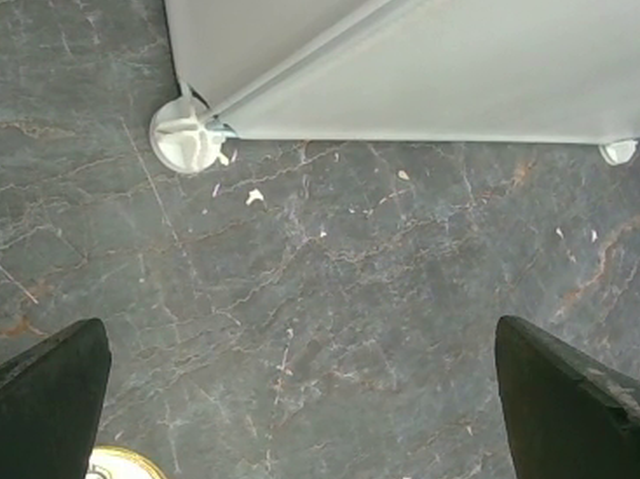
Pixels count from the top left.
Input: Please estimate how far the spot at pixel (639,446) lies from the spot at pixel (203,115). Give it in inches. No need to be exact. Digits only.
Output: 10
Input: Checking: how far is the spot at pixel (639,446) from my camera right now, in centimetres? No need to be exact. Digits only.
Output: 8
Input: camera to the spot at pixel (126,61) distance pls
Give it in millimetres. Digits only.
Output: 322
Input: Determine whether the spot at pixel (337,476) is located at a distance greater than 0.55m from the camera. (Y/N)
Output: N
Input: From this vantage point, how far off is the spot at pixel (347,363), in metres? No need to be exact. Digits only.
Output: 0.37
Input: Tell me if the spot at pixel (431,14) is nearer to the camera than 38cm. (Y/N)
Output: Y
